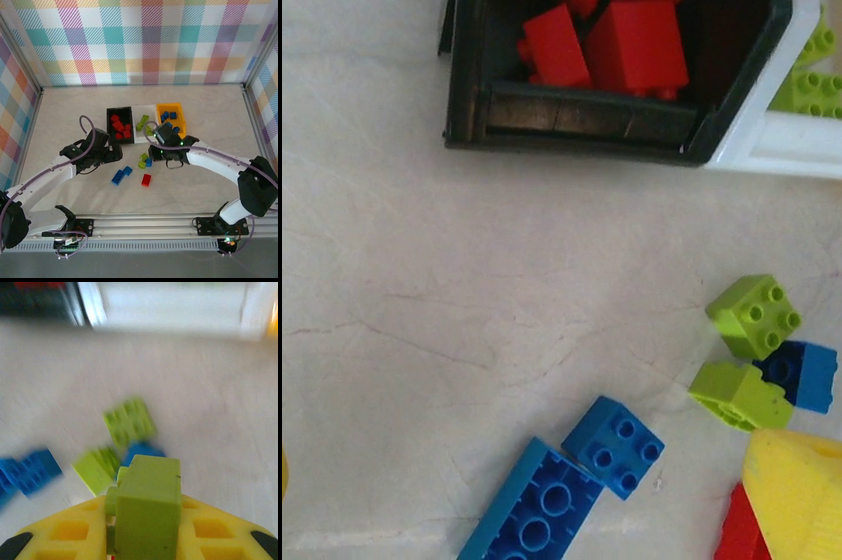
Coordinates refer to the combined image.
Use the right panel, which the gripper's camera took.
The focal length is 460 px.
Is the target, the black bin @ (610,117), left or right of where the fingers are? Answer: right
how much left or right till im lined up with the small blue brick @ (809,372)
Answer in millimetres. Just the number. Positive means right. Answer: 142
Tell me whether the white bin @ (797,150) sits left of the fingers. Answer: No
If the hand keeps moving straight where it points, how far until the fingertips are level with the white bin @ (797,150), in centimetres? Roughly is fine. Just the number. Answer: 15
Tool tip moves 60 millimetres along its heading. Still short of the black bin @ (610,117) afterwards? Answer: Yes
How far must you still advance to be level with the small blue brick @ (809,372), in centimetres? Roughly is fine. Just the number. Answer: 11
